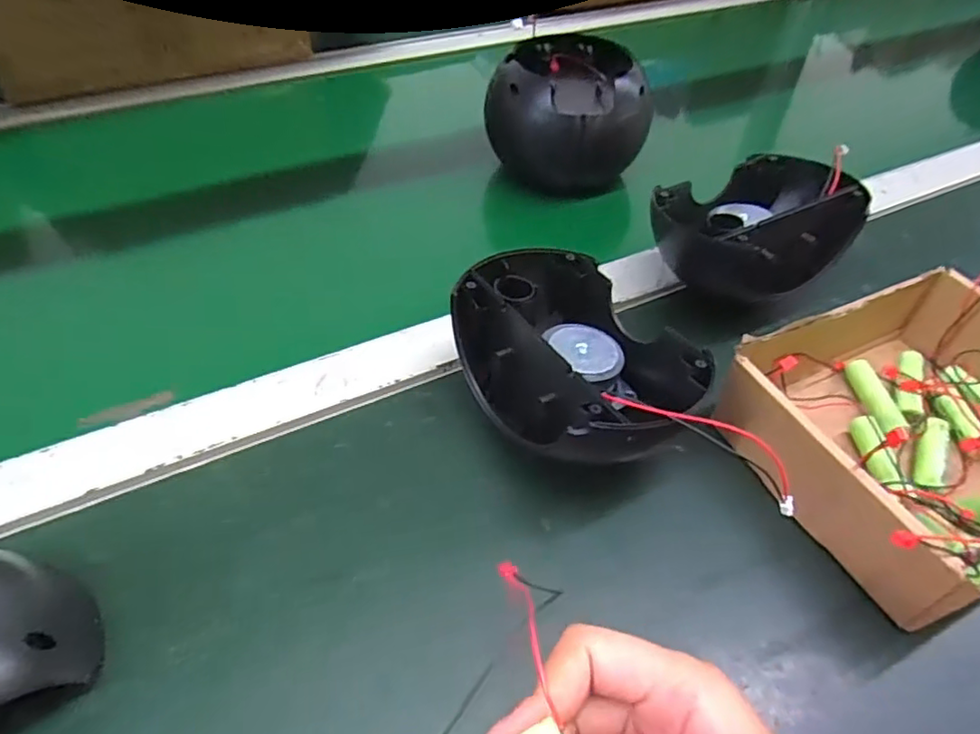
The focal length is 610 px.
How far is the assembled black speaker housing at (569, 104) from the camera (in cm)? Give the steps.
Edges: (484, 114), (653, 114)
True size ≈ 13.9 cm
Apparent size = 653 - 484 = 169 px
Depth = focal length × true size / apparent size = 610 × 13.9 / 169 = 50.2 cm
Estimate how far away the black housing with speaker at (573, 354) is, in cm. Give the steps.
Edges: (466, 270), (675, 437)
True size ≈ 14.3 cm
Apparent size = √((675 - 466)² + (437 - 270)²) = 268 px
Depth = focal length × true size / apparent size = 610 × 14.3 / 268 = 32.5 cm
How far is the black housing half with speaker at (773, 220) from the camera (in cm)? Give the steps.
Edges: (663, 260), (870, 193)
True size ≈ 14.4 cm
Apparent size = √((870 - 663)² + (260 - 193)²) = 218 px
Depth = focal length × true size / apparent size = 610 × 14.4 / 218 = 40.3 cm
